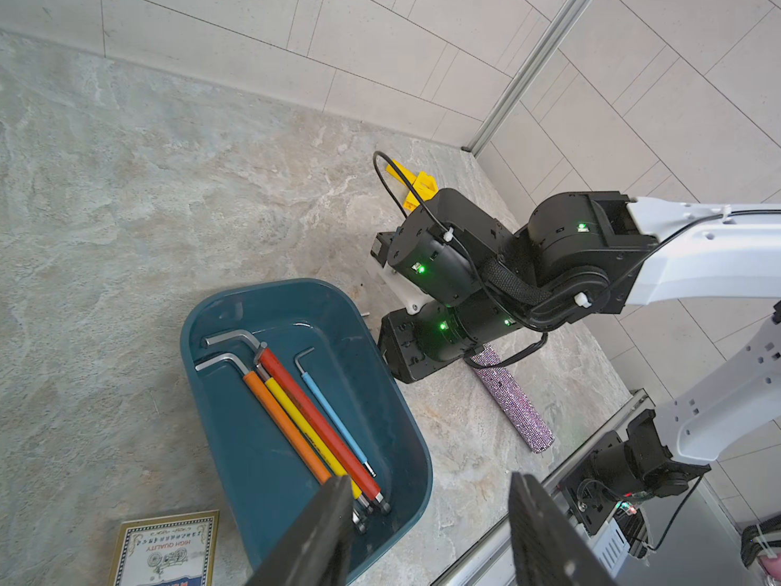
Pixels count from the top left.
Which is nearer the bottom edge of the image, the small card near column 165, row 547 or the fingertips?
the small card near column 165, row 547
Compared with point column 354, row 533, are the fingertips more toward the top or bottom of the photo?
top
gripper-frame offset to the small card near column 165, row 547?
183 mm to the left, then 169 mm down, then 74 mm forward
